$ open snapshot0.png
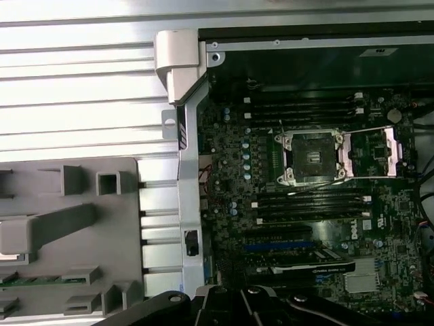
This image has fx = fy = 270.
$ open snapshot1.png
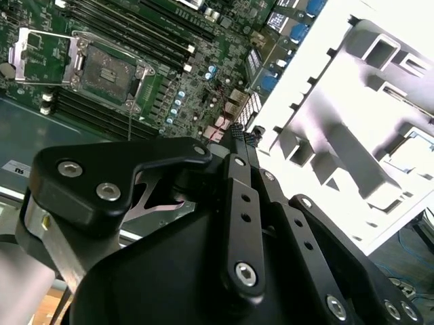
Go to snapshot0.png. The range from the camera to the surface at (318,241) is 14.1 inches.
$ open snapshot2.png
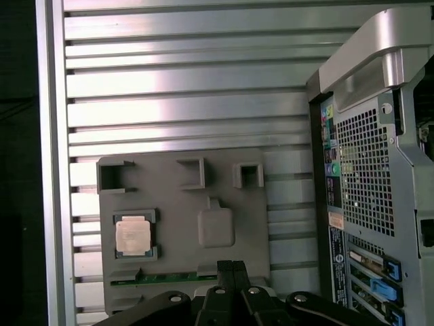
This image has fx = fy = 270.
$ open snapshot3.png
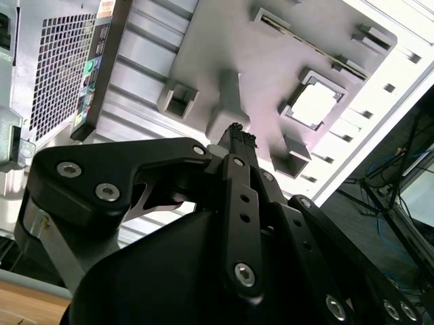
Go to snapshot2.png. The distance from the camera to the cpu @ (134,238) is 13.2 inches.
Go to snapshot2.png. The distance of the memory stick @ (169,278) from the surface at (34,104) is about 47.3 inches.
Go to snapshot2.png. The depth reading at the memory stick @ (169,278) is 13.3 inches.
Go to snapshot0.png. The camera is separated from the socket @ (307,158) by 14.1 inches.
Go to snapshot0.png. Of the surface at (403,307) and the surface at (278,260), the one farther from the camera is the surface at (403,307).
